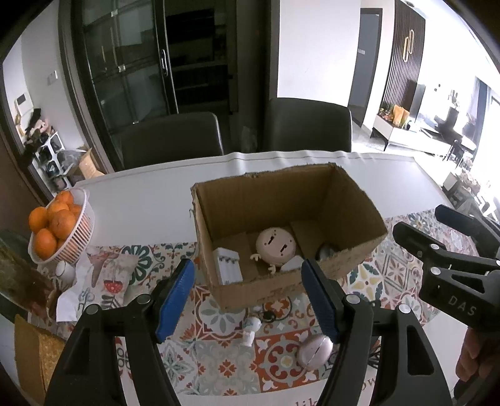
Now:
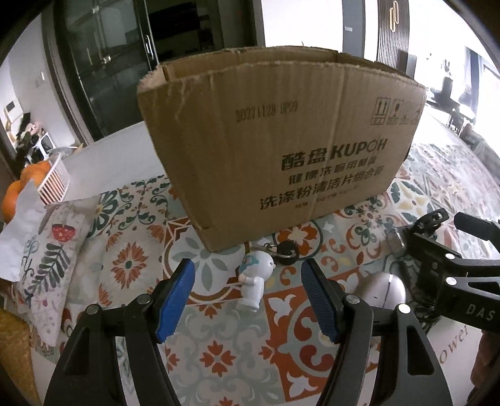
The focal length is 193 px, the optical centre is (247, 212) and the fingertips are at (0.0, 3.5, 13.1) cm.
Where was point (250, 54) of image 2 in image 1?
[263, 178]
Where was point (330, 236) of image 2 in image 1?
[296, 307]
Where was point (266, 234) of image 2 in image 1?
[258, 304]
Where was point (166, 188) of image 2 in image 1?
[191, 256]
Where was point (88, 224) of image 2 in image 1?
[129, 275]
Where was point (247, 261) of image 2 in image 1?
[247, 323]
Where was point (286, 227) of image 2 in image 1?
[271, 300]
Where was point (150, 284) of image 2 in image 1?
[187, 327]
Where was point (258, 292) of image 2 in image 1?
[252, 339]
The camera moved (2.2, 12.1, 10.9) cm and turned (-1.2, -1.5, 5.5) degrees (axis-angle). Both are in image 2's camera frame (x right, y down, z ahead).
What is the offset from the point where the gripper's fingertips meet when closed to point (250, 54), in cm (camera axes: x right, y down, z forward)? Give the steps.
Same point in image 1: (263, 178)
Lens distortion: too large to triangulate
Estimated depth ≈ 16.1 cm
Right of the camera ≈ 0.3 cm
Down from the camera ≈ -17.7 cm
Offset = (right, down, depth) - fingertips = (0.3, -17.7, 16.1) - (0.0, 3.5, 13.1) = (0.3, -21.2, 3.0) cm
Between the fingers? no
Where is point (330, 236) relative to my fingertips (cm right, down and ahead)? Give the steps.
Same point in image 1: (296, 307)
Lens distortion: too large to triangulate
Estimated depth ≈ 17.9 cm
Right of the camera ≈ 8.2 cm
Down from the camera ≈ 2.4 cm
Offset = (right, down, depth) - fingertips = (8.2, 2.4, 17.9) - (0.0, 3.5, 13.1) = (8.2, -1.1, 4.8) cm
Between the fingers? no
